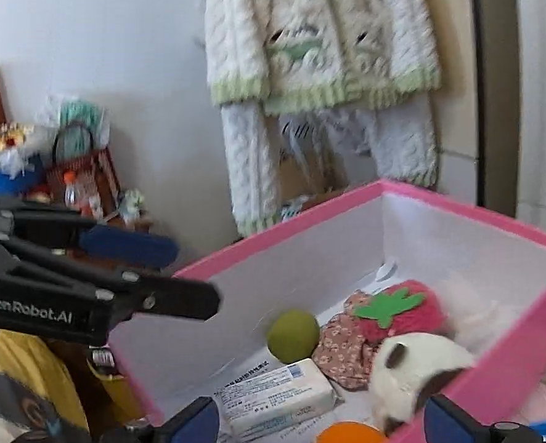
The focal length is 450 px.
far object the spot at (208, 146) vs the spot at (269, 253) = the spot at (208, 146)
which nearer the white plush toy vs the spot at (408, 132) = the white plush toy
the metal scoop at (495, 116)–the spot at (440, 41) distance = metal scoop not visible
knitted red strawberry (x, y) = (405, 306)
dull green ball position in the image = (293, 334)
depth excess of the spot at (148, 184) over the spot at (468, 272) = 1.154 m
